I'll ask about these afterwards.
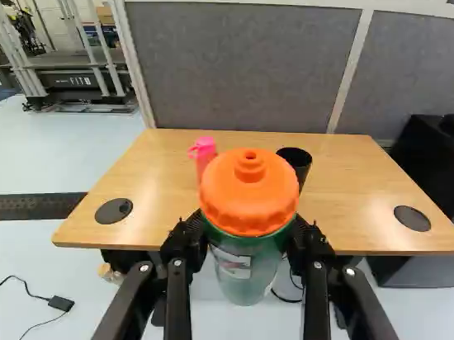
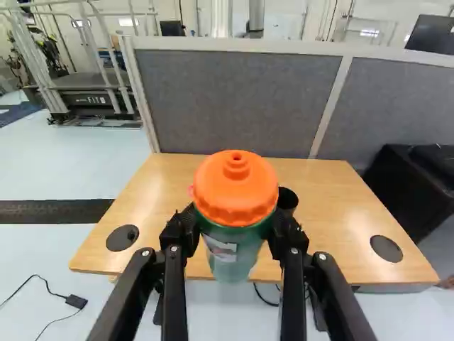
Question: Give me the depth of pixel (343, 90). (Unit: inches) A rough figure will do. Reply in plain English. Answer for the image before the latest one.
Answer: The depth is 32 inches.

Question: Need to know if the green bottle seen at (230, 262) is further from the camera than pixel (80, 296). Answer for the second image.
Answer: no

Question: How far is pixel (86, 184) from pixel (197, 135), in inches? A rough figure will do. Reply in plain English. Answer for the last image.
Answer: Looks like 63 inches.

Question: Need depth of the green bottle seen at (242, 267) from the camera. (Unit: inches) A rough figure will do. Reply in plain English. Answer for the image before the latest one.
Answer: The depth is 6 inches.

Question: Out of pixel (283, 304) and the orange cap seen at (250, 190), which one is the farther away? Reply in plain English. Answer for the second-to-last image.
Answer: Pixel (283, 304) is more distant.

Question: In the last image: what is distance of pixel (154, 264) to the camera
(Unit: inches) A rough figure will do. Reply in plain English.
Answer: Its depth is about 5 inches.

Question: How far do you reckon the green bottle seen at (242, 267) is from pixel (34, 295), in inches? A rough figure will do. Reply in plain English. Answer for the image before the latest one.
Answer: 58 inches

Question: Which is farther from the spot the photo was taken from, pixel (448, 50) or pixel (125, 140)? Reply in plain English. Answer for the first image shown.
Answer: Looks like pixel (125, 140).

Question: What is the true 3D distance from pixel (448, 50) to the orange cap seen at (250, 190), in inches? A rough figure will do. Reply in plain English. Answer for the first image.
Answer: It's about 44 inches.

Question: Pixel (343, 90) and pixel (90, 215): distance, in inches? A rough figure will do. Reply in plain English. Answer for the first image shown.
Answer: Roughly 40 inches in a straight line.

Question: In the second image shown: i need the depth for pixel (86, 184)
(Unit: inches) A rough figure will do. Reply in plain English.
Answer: Estimated at 67 inches.

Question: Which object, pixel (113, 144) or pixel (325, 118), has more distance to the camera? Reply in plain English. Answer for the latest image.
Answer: My answer is pixel (113, 144).

